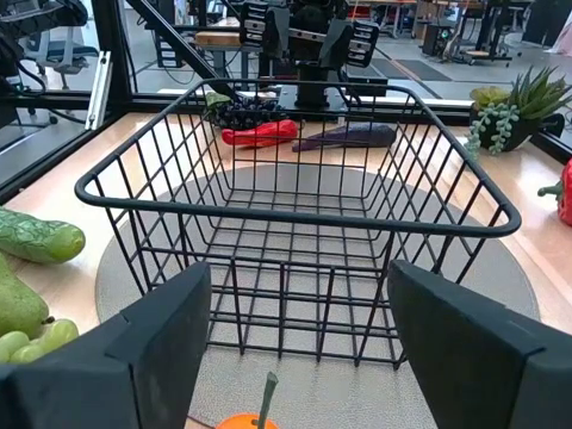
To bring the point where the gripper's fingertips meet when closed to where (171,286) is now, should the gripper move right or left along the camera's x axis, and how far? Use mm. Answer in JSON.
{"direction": "left", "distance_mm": 33}

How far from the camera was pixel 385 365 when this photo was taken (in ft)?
0.848

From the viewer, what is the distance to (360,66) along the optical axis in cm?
53.9

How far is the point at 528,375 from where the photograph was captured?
60 millimetres

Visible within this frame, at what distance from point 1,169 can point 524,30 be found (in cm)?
643.2

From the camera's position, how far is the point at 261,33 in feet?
1.692

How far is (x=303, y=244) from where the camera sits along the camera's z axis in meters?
0.371

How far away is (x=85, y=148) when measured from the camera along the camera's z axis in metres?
0.563

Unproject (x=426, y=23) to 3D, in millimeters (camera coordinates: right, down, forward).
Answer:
(1865, -2551, 5143)

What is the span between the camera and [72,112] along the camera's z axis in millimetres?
737

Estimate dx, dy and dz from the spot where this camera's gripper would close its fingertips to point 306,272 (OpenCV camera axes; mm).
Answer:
(11, 32, 229)

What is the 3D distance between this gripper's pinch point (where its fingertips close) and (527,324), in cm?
5.4

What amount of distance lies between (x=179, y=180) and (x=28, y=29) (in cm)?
53.0

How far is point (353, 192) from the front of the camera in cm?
46.9

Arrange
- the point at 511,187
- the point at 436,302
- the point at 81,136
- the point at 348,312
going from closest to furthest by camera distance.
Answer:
the point at 436,302 → the point at 348,312 → the point at 511,187 → the point at 81,136

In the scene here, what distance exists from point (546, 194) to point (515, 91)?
19.1 centimetres

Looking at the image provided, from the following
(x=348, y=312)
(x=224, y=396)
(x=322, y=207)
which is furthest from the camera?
(x=322, y=207)

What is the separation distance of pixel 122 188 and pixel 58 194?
0.071 m

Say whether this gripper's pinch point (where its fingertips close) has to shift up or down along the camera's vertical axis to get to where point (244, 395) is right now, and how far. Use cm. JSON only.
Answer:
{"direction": "down", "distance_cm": 9.1}

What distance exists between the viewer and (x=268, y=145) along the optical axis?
590mm

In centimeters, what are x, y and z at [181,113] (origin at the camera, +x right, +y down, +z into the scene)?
(-19.9, -19.2, 72.5)

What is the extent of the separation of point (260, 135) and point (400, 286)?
1.606ft

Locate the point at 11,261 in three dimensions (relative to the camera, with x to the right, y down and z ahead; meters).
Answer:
(-0.244, 0.042, 0.331)

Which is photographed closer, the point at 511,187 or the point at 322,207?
the point at 322,207

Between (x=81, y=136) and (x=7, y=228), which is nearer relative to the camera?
(x=7, y=228)

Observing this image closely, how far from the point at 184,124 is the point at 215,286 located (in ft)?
1.429
